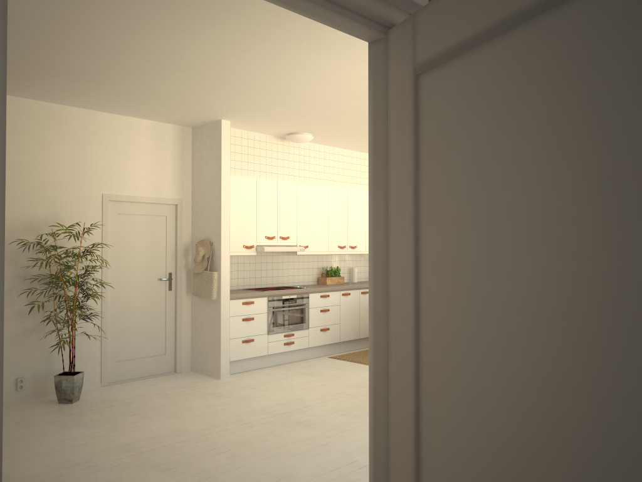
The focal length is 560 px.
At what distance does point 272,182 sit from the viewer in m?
7.11

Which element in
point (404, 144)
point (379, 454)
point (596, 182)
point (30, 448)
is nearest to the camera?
point (596, 182)

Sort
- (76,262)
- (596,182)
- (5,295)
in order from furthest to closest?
(76,262) > (5,295) > (596,182)

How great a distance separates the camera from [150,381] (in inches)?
239

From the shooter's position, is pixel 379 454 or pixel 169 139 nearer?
pixel 379 454

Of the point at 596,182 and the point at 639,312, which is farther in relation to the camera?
the point at 596,182

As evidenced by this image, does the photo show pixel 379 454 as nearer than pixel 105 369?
Yes

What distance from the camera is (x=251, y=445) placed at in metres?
4.10

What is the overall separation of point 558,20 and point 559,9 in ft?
0.06

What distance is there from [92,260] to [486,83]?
18.1 ft

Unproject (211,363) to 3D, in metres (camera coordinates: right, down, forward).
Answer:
(-1.24, 1.43, 6.30)

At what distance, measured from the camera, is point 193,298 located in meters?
6.59

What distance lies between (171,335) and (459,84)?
5.93 m

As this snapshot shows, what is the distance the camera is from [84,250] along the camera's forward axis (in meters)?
5.25

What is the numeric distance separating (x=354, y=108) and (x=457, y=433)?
4.99 meters

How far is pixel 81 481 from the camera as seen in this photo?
348 centimetres

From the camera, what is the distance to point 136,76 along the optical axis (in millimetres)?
4683

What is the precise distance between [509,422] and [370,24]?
2.96 feet

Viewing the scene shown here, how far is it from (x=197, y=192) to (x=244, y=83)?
202cm

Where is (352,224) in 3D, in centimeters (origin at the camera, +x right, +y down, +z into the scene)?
(46, -18, 818)

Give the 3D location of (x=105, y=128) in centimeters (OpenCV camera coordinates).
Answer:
(-230, -115, 591)

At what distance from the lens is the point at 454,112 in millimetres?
1087

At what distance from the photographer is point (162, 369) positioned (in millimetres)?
6378
